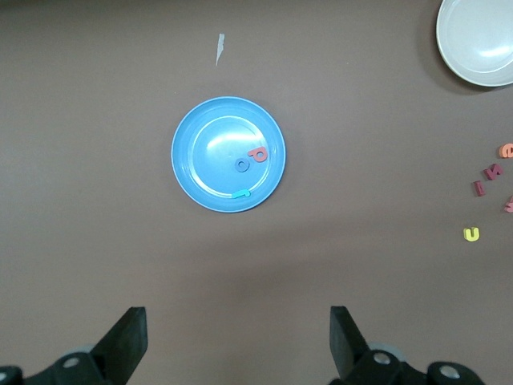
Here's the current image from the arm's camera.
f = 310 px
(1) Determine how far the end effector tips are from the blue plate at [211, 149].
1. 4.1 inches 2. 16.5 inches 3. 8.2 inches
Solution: 2
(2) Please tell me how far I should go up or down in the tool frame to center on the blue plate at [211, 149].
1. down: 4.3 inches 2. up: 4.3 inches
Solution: 2
